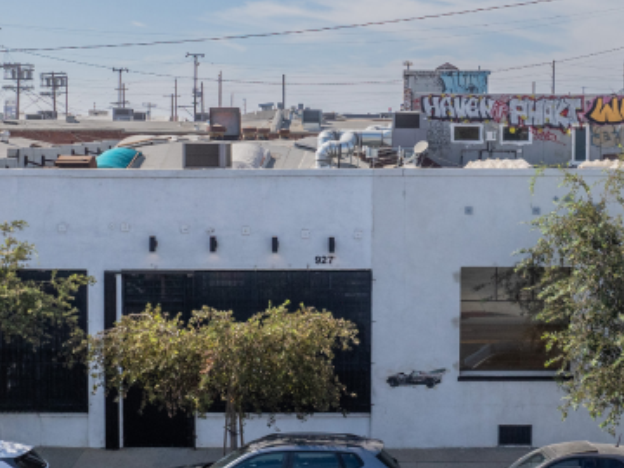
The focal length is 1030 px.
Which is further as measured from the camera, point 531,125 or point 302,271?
point 531,125

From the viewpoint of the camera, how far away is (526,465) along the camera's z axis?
14.1 metres

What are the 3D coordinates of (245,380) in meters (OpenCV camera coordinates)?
(-0.96, 2.12, 14.91)

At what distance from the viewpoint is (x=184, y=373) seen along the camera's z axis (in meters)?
15.1

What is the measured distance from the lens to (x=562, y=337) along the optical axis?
1547 cm

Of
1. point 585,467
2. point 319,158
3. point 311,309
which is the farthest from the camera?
point 319,158

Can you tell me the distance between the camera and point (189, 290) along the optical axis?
62.2ft

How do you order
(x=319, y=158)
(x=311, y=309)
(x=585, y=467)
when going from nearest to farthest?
1. (x=585, y=467)
2. (x=311, y=309)
3. (x=319, y=158)

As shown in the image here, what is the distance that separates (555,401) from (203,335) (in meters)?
7.10

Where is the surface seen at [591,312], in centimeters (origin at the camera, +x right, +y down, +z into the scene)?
(412, 116, 1498)

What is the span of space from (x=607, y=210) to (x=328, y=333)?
19.3 feet

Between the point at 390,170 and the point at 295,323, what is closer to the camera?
the point at 295,323

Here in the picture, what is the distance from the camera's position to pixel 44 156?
2610 centimetres

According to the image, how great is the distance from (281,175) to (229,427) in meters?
4.96

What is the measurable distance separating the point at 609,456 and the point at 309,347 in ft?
14.6

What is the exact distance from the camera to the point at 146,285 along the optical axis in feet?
62.3

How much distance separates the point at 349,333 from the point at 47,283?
225 inches

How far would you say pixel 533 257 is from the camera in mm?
16192

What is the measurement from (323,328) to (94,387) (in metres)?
4.50

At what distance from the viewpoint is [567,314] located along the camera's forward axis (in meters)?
15.6

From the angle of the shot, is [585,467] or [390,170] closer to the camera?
[585,467]

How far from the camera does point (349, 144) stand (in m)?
26.1

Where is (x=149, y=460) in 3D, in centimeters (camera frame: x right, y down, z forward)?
(-286, 400, 1823)
